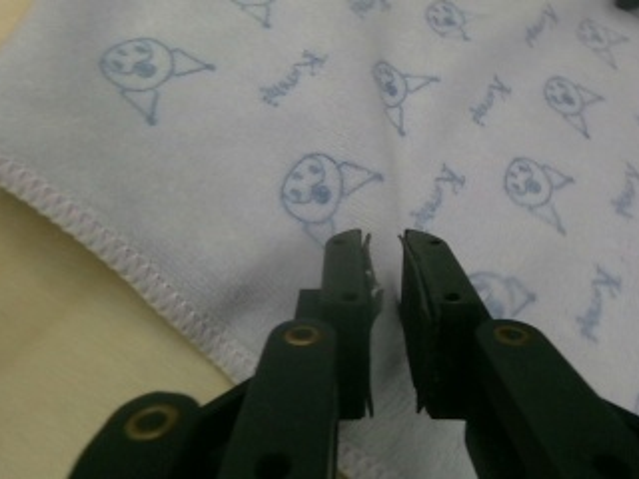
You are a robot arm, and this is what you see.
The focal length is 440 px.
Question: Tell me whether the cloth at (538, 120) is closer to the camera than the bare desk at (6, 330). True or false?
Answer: False

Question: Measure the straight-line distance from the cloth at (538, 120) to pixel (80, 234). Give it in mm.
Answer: Around 167 millimetres

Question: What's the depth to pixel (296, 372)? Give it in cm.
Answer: Around 6.1 centimetres

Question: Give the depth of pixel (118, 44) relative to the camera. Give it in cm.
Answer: Around 11.7 centimetres

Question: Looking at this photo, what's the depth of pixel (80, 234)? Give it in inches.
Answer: Around 3.5 inches

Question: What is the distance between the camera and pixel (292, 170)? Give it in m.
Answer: Around 0.113 metres

